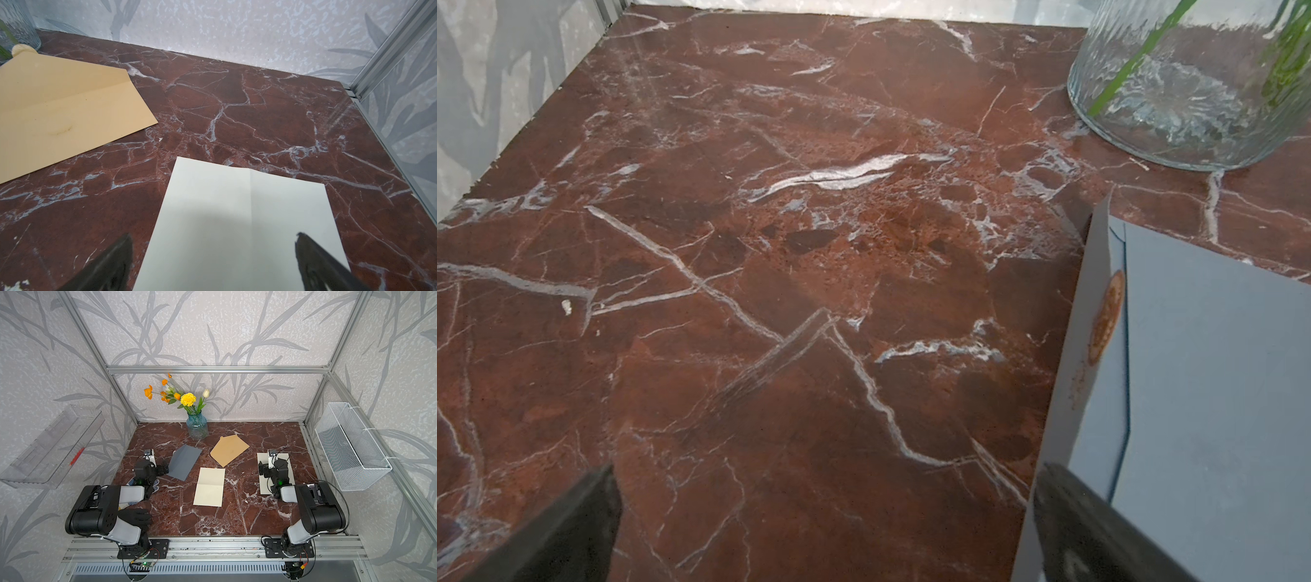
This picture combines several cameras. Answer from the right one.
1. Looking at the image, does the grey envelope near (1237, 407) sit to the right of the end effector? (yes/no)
yes
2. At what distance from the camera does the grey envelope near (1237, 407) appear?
0.167 m
